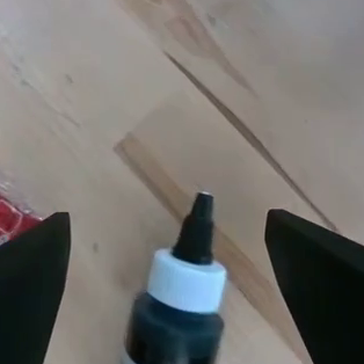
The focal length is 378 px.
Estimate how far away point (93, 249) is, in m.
0.16
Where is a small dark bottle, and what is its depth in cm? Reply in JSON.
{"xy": [175, 311], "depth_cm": 12.7}
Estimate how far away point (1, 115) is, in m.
0.17
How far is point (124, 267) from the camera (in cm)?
16.1
